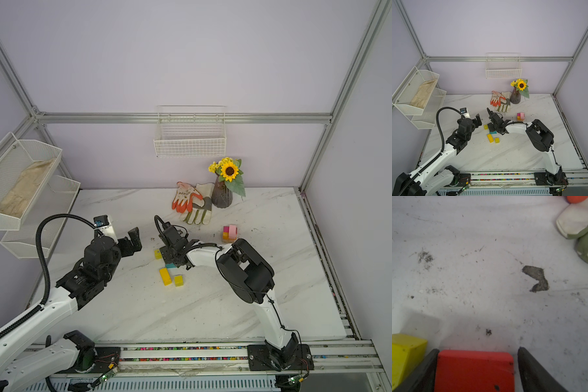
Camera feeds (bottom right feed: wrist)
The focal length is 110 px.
- move to the red block at x=474, y=371 in tool frame (inches): 0.1 left, 0.0 down and 0.5 back
